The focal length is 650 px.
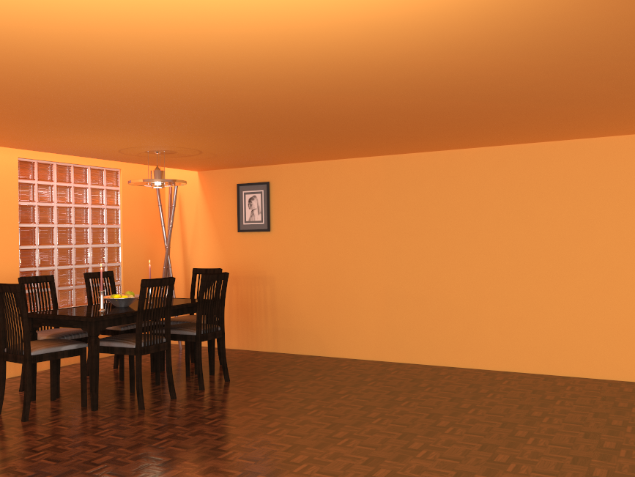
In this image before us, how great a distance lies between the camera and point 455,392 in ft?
14.1

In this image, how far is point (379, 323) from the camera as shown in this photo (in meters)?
5.44

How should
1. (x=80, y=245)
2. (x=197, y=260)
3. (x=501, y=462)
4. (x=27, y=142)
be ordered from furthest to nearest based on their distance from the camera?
(x=197, y=260) → (x=80, y=245) → (x=27, y=142) → (x=501, y=462)

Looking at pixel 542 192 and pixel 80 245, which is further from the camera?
pixel 80 245

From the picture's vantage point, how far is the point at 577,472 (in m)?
2.82

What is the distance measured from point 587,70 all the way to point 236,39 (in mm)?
1494

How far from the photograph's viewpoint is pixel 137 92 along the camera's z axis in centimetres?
297

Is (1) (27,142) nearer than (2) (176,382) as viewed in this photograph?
Yes

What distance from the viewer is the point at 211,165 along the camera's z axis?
19.4 ft

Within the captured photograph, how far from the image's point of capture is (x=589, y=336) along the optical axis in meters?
4.64

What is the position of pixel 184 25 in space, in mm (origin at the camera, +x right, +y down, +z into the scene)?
(-422, -674, 2048)

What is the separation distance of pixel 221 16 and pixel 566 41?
1218mm

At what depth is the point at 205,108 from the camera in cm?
336

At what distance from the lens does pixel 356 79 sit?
110 inches

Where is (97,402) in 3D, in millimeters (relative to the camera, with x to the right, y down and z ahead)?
(-1353, 1010, 4015)

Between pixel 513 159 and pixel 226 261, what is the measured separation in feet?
9.22

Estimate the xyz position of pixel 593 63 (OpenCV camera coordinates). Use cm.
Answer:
(111, -70, 259)

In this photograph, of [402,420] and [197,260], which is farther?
[197,260]

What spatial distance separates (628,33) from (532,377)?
3.06m

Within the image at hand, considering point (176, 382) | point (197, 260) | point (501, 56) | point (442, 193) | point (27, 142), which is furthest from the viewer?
point (197, 260)

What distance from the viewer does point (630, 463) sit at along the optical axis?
9.57 feet

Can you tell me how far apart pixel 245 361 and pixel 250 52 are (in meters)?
3.63

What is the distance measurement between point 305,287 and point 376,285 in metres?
0.69
